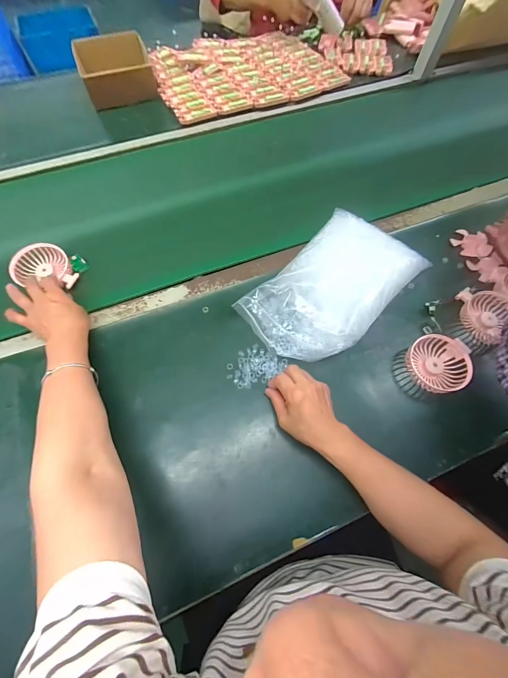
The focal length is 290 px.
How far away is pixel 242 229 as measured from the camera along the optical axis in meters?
0.618

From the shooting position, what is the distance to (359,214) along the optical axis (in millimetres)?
605

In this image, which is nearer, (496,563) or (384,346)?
(496,563)

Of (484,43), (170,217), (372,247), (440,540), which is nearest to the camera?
(440,540)

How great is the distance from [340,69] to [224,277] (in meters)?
0.789

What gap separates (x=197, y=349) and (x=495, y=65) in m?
1.268

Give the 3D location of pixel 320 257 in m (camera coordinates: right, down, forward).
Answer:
(0.113, -0.139, 0.490)

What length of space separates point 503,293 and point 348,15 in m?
1.045

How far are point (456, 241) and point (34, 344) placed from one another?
78.9 cm

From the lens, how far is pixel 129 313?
488 mm

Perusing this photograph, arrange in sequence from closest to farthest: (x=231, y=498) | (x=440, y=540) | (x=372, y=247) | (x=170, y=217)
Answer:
(x=440, y=540), (x=231, y=498), (x=372, y=247), (x=170, y=217)

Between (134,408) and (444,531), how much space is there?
0.418 metres

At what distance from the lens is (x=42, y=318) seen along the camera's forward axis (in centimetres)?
42.9

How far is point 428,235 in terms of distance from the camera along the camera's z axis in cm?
57.6

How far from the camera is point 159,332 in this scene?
478 millimetres

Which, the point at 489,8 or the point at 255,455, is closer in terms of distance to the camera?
the point at 255,455

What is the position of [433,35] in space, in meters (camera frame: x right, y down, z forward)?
(0.485, -0.820, 0.776)

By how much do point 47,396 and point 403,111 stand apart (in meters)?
1.090

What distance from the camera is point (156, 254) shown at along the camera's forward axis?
2.067 ft

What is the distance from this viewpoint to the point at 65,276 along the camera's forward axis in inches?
19.74

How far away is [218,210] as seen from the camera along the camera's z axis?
0.629 metres

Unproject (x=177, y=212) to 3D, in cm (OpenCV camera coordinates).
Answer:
(-16.6, -27.5, 62.6)
